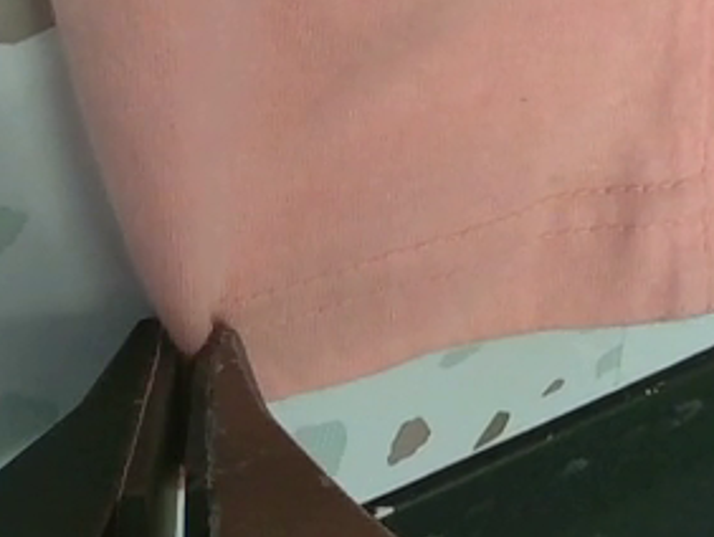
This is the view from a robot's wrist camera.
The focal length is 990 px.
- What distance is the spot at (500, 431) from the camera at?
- Approximately 20.7 cm
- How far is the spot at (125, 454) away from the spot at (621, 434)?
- Approximately 15.5 cm
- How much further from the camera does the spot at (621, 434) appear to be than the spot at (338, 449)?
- Approximately 4.0 cm
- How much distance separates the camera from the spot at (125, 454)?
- Approximately 9.3 cm
